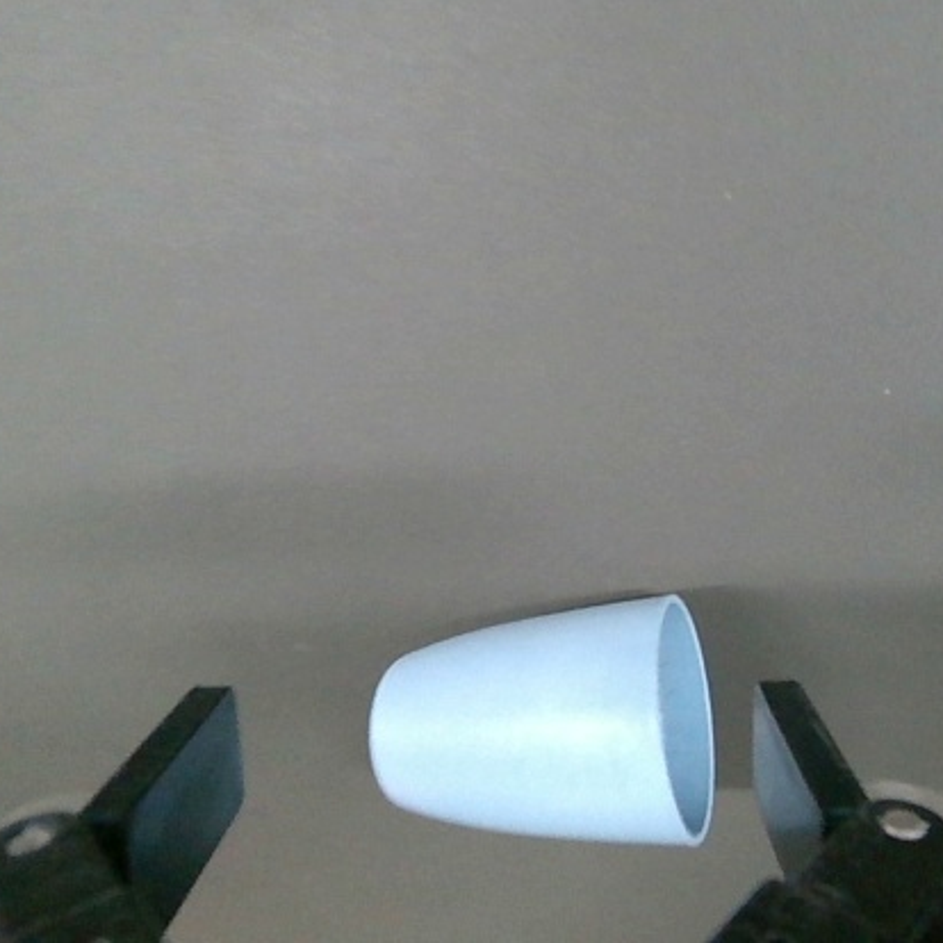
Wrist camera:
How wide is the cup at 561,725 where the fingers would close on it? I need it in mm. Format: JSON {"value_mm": 68}
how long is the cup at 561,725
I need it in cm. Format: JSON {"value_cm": 11.6}
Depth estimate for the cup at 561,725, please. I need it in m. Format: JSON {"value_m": 0.267}
